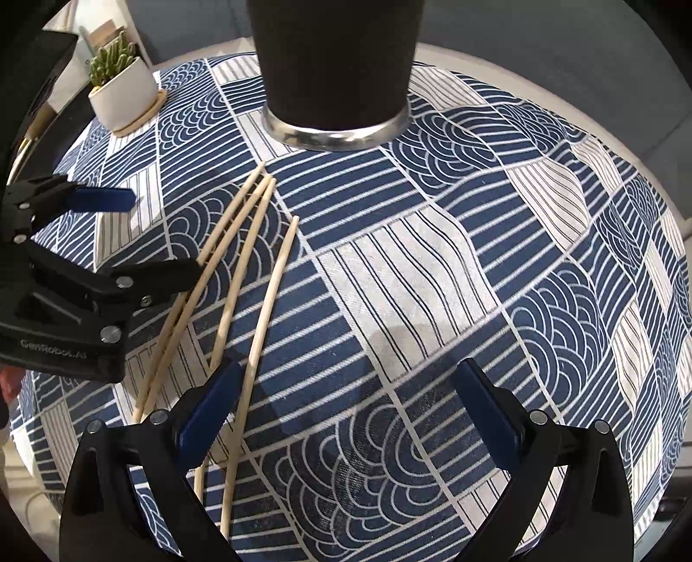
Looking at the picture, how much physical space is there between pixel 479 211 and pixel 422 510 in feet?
0.549

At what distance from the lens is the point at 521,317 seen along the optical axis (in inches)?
4.74

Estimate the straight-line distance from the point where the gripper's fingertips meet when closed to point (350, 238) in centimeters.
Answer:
6.2

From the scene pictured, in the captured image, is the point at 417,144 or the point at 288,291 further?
the point at 417,144

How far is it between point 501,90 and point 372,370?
0.317m

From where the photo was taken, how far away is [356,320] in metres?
0.121

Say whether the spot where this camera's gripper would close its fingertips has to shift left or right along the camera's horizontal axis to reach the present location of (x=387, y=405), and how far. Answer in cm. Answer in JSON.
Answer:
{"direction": "right", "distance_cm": 1.8}

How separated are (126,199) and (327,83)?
0.516 feet

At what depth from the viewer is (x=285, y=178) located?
148 mm

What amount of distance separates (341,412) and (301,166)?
13.9cm

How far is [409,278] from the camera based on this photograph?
0.418 ft

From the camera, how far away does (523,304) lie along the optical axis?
0.403ft

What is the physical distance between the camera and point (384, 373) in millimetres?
114

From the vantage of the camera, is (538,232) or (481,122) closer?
(538,232)

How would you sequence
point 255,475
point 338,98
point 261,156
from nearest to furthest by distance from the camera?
point 255,475
point 338,98
point 261,156

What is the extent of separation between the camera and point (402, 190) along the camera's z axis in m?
0.145

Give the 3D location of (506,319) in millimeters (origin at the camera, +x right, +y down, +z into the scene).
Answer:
(84, 17, 120)

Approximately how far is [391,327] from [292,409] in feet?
0.192

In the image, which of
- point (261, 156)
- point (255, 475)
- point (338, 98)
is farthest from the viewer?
point (261, 156)

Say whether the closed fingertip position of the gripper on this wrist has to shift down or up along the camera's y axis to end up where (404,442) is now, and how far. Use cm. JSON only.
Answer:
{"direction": "down", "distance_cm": 3.3}

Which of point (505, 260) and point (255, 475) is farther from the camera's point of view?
point (505, 260)

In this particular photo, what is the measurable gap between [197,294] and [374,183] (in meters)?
0.116

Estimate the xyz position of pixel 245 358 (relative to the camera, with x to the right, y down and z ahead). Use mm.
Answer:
(-46, 33, 116)

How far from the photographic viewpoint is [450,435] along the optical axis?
0.103m

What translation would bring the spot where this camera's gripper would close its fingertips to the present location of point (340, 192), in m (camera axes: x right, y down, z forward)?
(-0.004, -0.090, 0.014)

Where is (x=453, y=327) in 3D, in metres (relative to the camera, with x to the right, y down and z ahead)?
(0.052, 0.019, 0.119)

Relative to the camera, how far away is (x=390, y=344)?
0.118 meters
